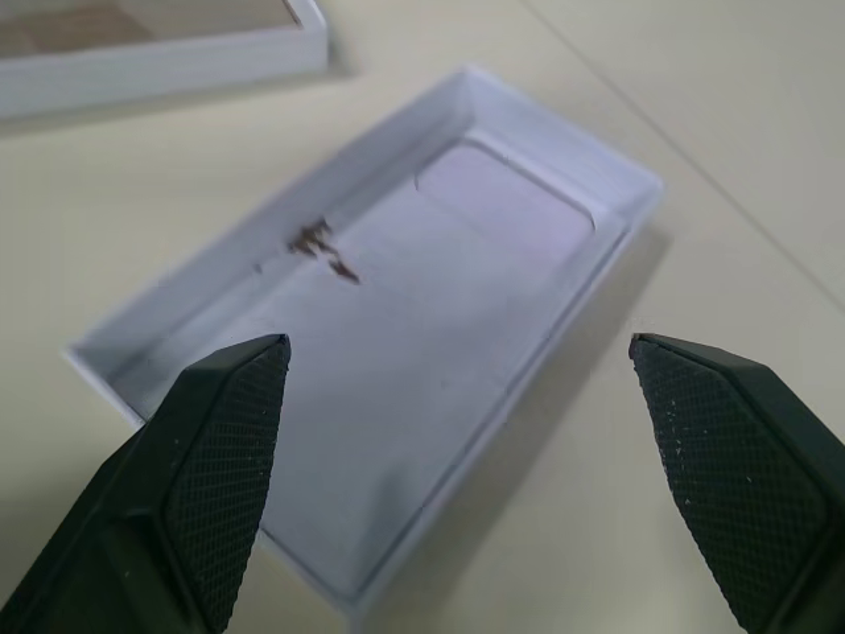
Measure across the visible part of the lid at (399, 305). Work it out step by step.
Actual size ~ 11.5 cm
Edge pixels: (277, 197), (512, 405)
Size in pixels = sqrt((512 - 277)**2 + (405 - 197)**2) = 314 px
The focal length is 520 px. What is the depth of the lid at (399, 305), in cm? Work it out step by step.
Depth = focal length * actual size / size in pixels = 520 * 11.5 / 314 = 19.0 cm
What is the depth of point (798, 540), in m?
0.06
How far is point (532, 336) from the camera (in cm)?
19.9
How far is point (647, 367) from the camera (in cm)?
9.8
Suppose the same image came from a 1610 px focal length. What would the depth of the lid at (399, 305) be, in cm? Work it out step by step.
Depth = focal length * actual size / size in pixels = 1610 * 11.5 / 314 = 59.0 cm
